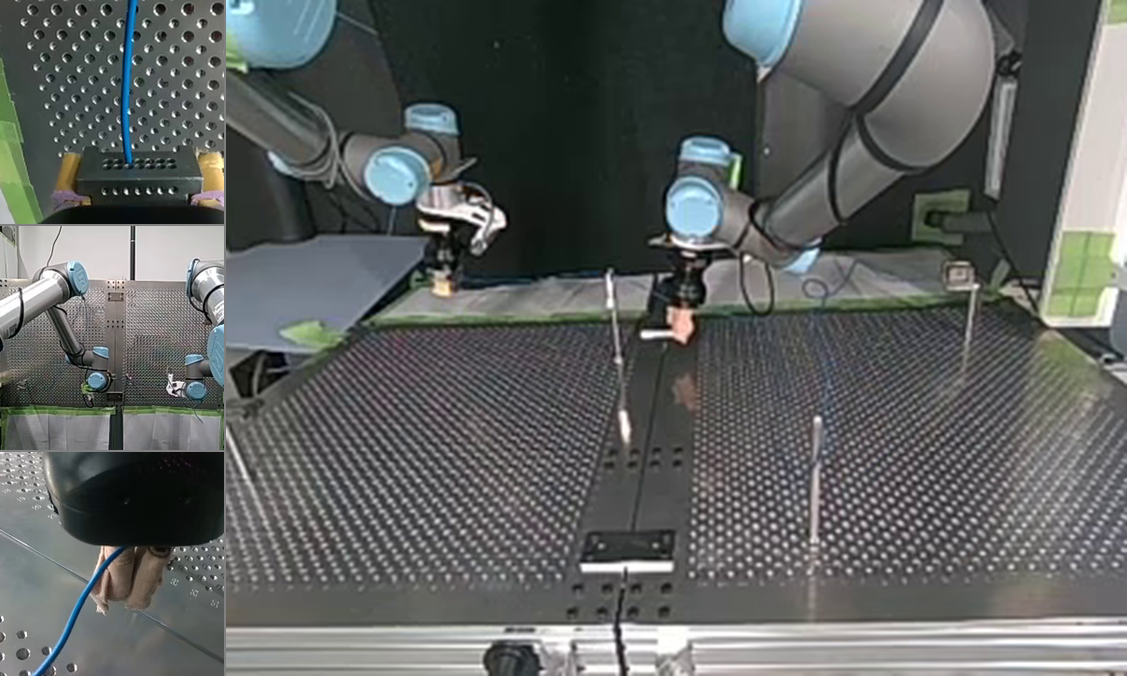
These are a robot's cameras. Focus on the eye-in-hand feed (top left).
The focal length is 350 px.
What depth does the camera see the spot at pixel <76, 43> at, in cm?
28.3
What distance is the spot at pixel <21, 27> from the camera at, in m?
0.289
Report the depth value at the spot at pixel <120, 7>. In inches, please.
10.0
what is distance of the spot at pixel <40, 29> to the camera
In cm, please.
28.5
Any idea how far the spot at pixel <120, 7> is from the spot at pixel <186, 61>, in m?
0.064
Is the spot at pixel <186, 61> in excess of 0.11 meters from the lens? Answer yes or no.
yes
